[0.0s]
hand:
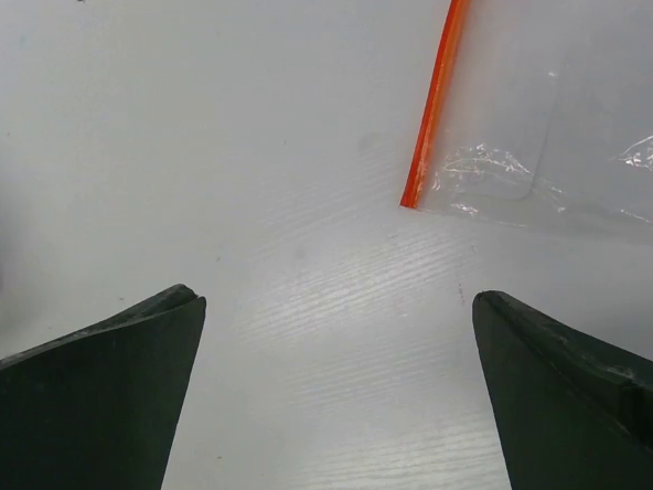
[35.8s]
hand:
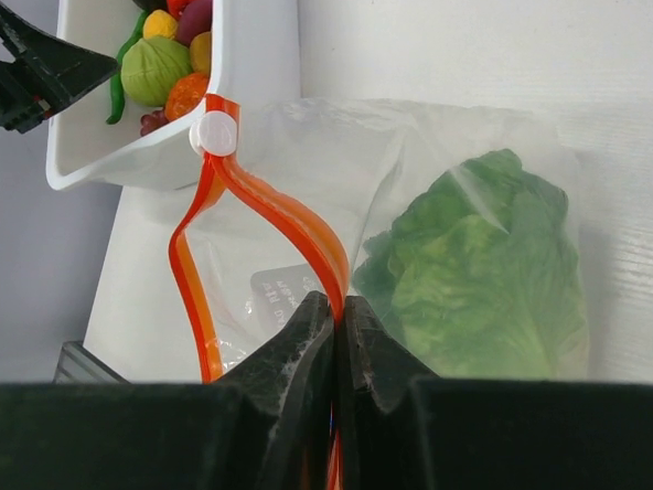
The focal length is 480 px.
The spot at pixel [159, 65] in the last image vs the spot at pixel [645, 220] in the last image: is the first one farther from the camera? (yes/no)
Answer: yes
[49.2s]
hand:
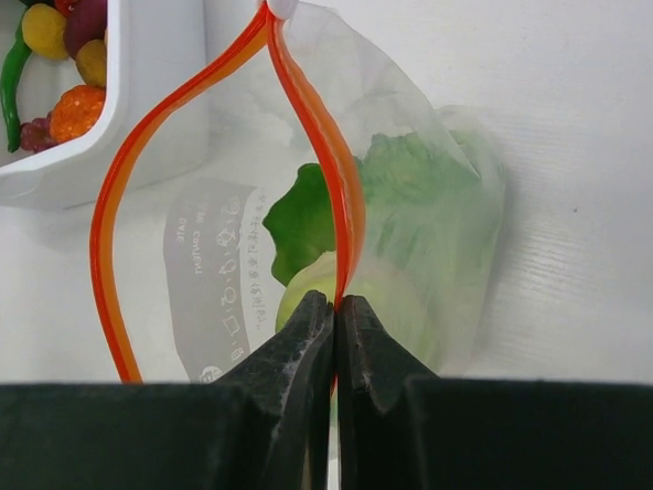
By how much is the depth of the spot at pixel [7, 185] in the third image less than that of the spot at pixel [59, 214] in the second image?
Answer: 296 mm
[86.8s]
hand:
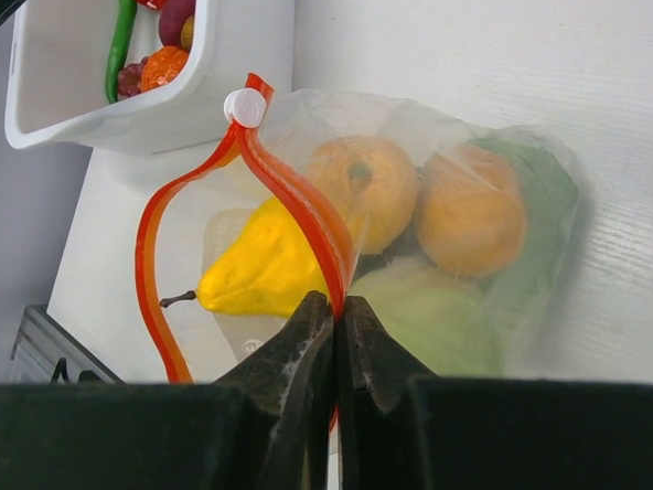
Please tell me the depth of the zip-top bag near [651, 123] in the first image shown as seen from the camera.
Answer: 314 mm
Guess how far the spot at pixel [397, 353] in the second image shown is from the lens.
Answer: 94 mm
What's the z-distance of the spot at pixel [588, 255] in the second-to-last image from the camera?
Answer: 336 mm
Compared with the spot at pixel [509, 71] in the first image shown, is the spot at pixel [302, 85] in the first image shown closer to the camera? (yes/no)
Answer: no
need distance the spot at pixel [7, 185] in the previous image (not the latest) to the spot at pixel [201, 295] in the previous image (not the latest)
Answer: 200 mm
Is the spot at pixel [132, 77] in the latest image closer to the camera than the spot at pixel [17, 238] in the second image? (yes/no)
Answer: yes
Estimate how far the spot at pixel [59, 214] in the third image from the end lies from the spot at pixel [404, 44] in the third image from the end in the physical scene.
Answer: 574 mm
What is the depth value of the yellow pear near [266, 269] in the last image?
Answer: 252 mm
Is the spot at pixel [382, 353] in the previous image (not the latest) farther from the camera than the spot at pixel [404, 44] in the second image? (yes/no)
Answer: no
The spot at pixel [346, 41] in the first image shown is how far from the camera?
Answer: 399 mm
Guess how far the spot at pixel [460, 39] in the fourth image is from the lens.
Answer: 391 mm
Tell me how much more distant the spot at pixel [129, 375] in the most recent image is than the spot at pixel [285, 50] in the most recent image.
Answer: 125 mm
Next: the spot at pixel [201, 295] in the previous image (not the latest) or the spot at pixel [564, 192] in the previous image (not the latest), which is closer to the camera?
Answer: the spot at pixel [564, 192] in the previous image (not the latest)
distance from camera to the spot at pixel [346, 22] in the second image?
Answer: 517 mm
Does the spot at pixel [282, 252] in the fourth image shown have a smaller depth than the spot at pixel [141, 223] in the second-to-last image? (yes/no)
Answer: yes
